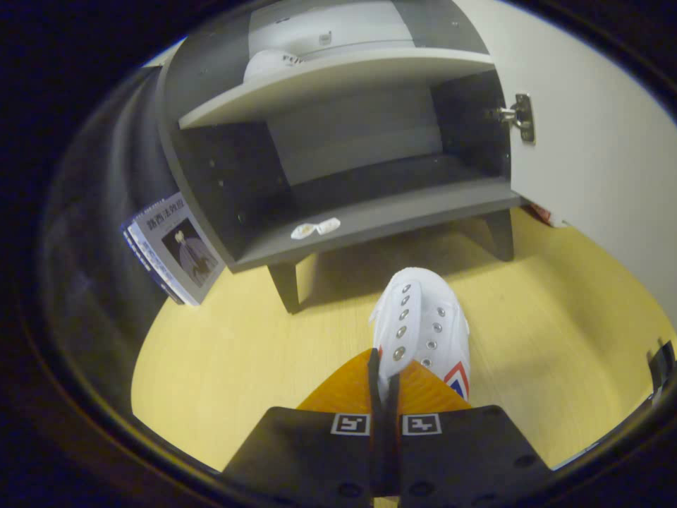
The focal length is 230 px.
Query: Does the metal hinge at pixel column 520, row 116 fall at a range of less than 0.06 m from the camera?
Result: no
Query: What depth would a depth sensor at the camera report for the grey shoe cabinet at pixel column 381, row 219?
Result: Maybe 0.239 m.
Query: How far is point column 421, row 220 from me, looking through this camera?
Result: 0.225 m, roughly.
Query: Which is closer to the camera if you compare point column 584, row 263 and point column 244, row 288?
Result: Point column 584, row 263 is nearer.
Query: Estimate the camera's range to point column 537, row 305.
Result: Estimated at 0.204 m.
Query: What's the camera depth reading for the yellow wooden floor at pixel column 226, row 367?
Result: It's roughly 0.278 m from the lens.
